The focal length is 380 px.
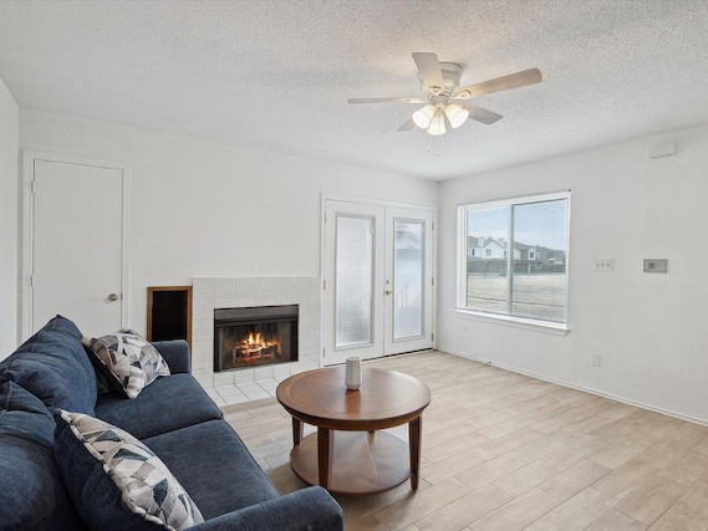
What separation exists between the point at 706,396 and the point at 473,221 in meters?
3.04

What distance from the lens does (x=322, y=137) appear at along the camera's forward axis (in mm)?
3767

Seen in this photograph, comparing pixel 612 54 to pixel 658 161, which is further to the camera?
pixel 658 161

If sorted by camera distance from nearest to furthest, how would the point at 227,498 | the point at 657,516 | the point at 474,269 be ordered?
the point at 227,498 < the point at 657,516 < the point at 474,269

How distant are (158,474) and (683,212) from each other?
4342mm

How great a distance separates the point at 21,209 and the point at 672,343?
572 cm

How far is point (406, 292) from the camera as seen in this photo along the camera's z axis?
5.51m

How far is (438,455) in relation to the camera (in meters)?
2.70

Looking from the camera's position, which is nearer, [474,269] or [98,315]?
[98,315]

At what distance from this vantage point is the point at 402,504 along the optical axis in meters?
2.15

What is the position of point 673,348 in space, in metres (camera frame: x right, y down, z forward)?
(2.86, 0.75, 3.54)

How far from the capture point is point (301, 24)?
77.5 inches

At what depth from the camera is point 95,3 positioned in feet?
5.99

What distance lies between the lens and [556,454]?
9.07 feet

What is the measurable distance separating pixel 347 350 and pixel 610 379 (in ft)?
9.31

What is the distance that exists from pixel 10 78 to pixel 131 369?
86.3 inches

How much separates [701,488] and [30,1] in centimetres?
456

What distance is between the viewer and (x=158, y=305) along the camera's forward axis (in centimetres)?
369

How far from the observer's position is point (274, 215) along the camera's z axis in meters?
4.34

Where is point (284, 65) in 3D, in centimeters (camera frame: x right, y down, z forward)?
(-44, -125, 238)

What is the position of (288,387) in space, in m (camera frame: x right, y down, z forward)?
(-0.43, 0.78, 2.45)

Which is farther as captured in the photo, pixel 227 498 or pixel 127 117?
pixel 127 117

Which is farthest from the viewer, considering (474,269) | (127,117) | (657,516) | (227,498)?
(474,269)
